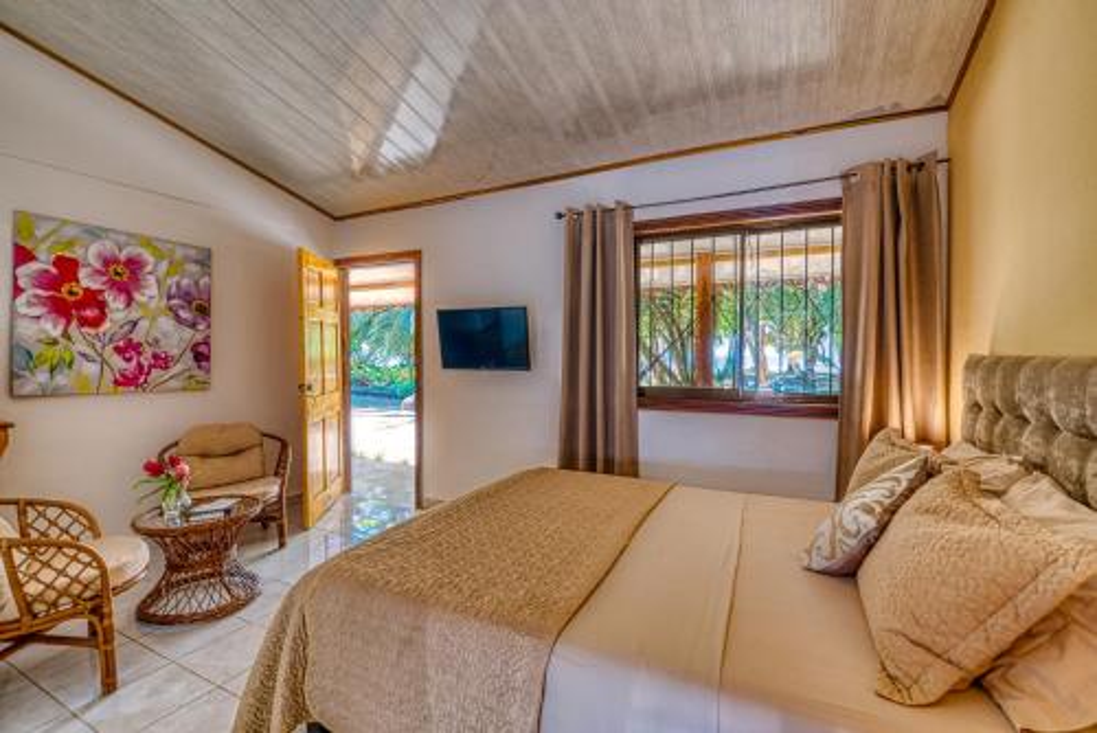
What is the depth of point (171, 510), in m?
2.430
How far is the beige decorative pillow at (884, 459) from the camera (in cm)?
175.1
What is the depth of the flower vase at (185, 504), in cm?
246.9
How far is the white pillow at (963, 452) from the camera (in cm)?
173.4
